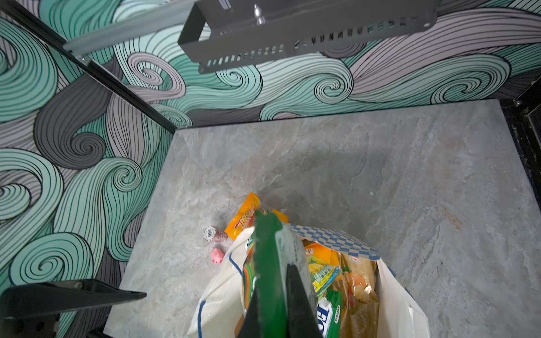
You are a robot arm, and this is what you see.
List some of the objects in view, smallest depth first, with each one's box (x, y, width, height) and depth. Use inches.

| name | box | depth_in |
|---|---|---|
| white shopping bag | [187, 224, 243, 114] | 12.2 |
| yellow green snack packet | [307, 255, 34, 44] | 12.8 |
| brown food packet | [331, 255, 48, 83] | 14.7 |
| orange snack packet | [305, 243, 35, 23] | 15.4 |
| orange snack packet | [225, 192, 64, 49] | 20.5 |
| pink candy | [211, 248, 13, 16] | 21.7 |

